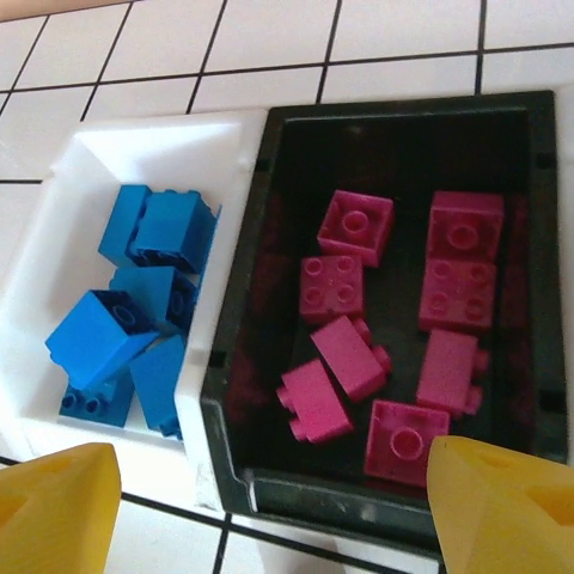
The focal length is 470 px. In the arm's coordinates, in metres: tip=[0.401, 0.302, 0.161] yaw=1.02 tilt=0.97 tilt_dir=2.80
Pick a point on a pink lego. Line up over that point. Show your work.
Pink lego: pixel (358, 221)
Spot straight below the gripper: (348, 497)
Error right in the image: about 0.016 m
Error up in the image: about 0.135 m
Image right, in the arm's axes = (cos(yaw), sin(yaw)) = (cos(1.02), sin(1.02)) = (0.523, 0.852)
Image up, in the arm's axes = (-sin(yaw), cos(yaw)) = (-0.852, 0.523)
Move = error right * image right + error up * image up = 0.016 * (0.523, 0.852) + 0.135 * (-0.852, 0.523) = (-0.107, 0.084) m
New position = tip + move = (0.401, 0.302) + (-0.107, 0.084) = (0.294, 0.386) m
Length of the move = sqrt((-0.107)^2 + 0.084^2) = 0.136 m
Lined up before moving (within 0.02 m)? 0.136 >= 0.02, so no
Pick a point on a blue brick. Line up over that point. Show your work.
Blue brick: pixel (105, 331)
Spot straight below the gripper: (348, 497)
Error right in the image: about -0.104 m
Error up in the image: about 0.075 m
Image right, in the arm's axes = (cos(yaw), sin(yaw)) = (cos(1.02), sin(1.02)) = (0.523, 0.852)
Image up, in the arm's axes = (-sin(yaw), cos(yaw)) = (-0.852, 0.523)
Move = error right * image right + error up * image up = -0.104 * (0.523, 0.852) + 0.075 * (-0.852, 0.523) = (-0.118, -0.049) m
New position = tip + move = (0.401, 0.302) + (-0.118, -0.049) = (0.283, 0.253) m
Length of the move = sqrt((-0.118)^2 + (-0.049)^2) = 0.128 m
Lined up before moving (within 0.02 m)? 0.128 >= 0.02, so no
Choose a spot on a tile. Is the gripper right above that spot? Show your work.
Tile: pixel (258, 32)
Spot straight below the gripper: (348, 497)
Error right in the image: about -0.040 m
Error up in the image: about 0.335 m
Image right, in the arm's axes = (cos(yaw), sin(yaw)) = (cos(1.02), sin(1.02)) = (0.523, 0.852)
Image up, in the arm's axes = (-sin(yaw), cos(yaw)) = (-0.852, 0.523)
Move = error right * image right + error up * image up = -0.040 * (0.523, 0.852) + 0.335 * (-0.852, 0.523) = (-0.306, 0.141) m
New position = tip + move = (0.401, 0.302) + (-0.306, 0.141) = (0.095, 0.443) m
Length of the move = sqrt((-0.306)^2 + 0.141^2) = 0.337 m
Lined up (within 0.02 m)? 0.337 >= 0.02, so no
